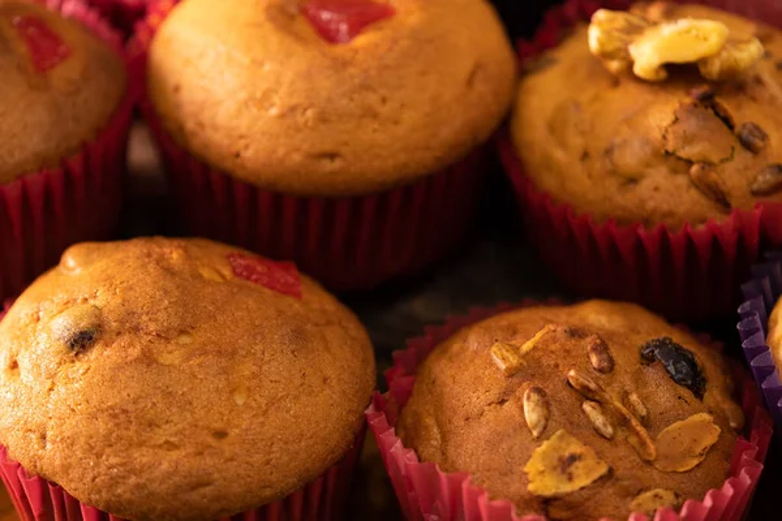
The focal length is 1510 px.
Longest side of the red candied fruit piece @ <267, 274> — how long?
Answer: Approx. 1.3 cm
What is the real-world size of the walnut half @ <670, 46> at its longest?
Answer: Approx. 3.0 cm
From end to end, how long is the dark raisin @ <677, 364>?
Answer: Approx. 1.1 cm
